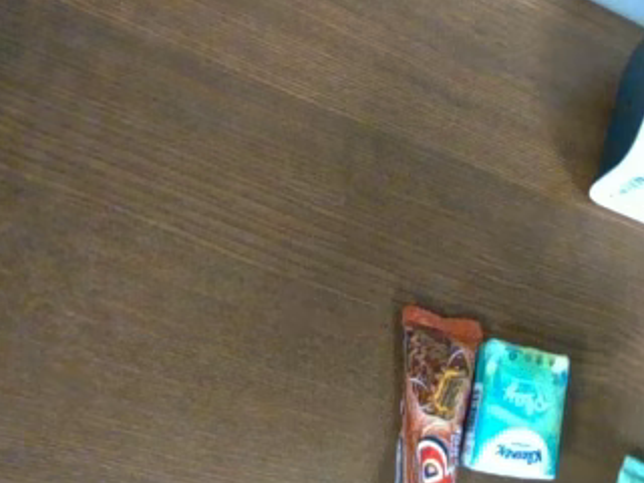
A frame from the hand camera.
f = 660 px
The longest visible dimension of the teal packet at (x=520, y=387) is 7.4 centimetres.
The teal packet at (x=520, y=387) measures 5.2 centimetres across.
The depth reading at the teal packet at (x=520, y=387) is 37.8 centimetres.
